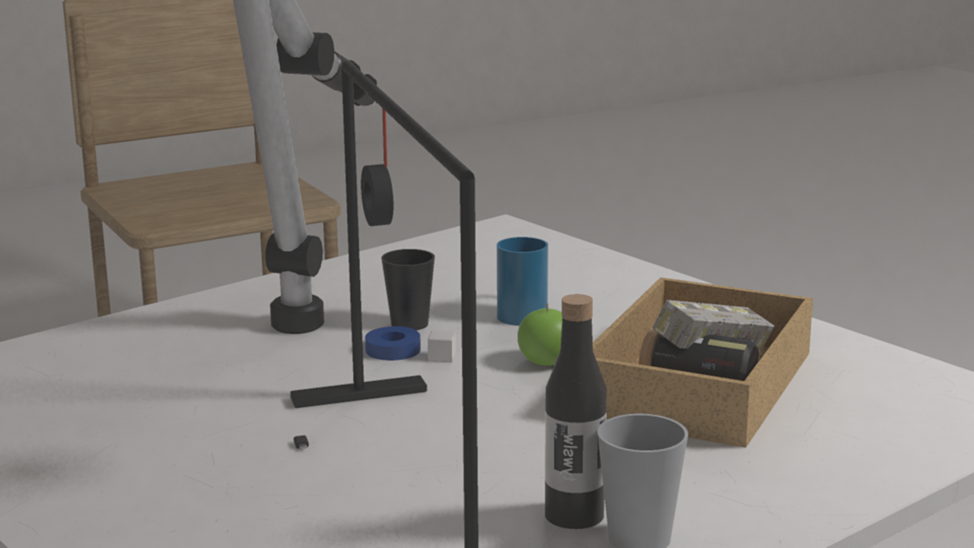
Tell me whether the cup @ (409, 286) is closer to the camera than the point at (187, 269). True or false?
true

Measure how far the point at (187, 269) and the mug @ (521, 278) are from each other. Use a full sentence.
The segment joining the point at (187, 269) and the mug @ (521, 278) has a length of 2.29 meters.

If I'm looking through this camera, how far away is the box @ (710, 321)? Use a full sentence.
The camera sees the box @ (710, 321) at a depth of 1.79 meters.

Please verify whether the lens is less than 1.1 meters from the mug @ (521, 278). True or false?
false

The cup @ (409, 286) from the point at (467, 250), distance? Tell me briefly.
Straight-line distance, the cup @ (409, 286) to the point at (467, 250): 0.73 meters.

